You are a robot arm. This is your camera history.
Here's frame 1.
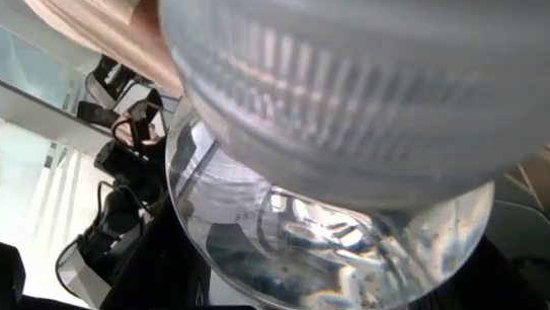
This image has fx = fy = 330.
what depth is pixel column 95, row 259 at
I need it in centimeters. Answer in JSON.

{"answer_cm": 58.7}

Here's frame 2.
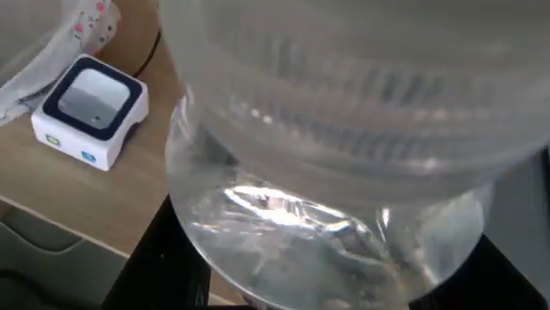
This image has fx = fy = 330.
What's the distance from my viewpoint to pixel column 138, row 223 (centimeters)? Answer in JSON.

{"answer_cm": 38.6}

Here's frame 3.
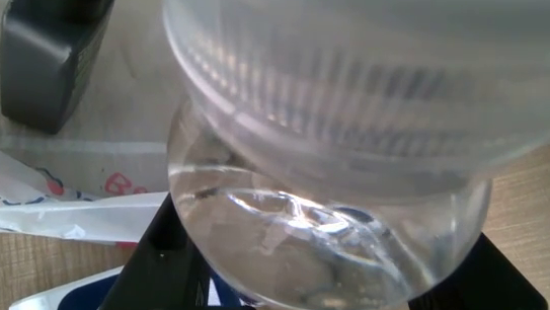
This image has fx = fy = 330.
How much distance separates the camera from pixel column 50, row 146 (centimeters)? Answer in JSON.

{"answer_cm": 21.7}

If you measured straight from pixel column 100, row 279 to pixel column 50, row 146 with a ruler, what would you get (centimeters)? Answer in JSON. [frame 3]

{"answer_cm": 9.5}

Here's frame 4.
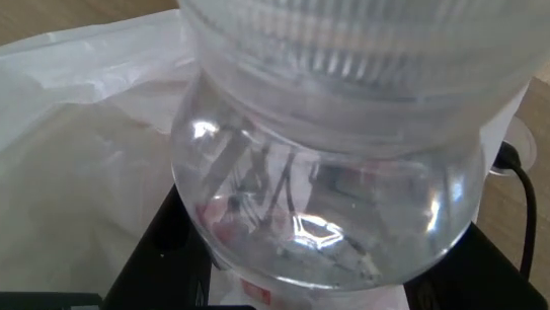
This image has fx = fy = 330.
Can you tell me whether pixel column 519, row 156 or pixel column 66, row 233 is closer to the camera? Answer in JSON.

{"answer": "pixel column 66, row 233"}

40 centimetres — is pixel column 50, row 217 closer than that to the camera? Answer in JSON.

{"answer": true}

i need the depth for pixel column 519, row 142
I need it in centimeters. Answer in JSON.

{"answer_cm": 28.8}

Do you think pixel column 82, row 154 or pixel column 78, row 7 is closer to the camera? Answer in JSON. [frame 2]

{"answer": "pixel column 82, row 154"}

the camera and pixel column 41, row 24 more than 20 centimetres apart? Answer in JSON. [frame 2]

{"answer": true}

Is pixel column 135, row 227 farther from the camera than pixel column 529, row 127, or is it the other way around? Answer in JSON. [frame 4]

{"answer": "pixel column 529, row 127"}

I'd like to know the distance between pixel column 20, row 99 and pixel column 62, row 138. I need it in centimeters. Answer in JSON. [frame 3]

{"answer_cm": 4.5}

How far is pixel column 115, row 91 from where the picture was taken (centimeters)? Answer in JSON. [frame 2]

{"answer_cm": 41.5}

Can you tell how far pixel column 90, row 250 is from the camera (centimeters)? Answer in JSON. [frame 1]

{"answer_cm": 58.3}

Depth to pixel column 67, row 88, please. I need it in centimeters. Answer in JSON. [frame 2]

{"answer_cm": 39.8}

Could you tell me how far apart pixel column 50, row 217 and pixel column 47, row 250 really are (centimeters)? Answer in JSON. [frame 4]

{"answer_cm": 2.1}

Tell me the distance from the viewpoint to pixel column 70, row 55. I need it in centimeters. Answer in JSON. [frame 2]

{"answer_cm": 43.9}

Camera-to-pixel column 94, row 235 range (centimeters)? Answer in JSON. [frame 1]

{"answer_cm": 58.0}

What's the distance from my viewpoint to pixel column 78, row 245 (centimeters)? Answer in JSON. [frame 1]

{"answer_cm": 58.7}

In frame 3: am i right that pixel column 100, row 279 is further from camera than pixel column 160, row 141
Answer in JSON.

{"answer": false}

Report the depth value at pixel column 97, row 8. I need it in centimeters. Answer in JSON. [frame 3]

{"answer_cm": 15.6}

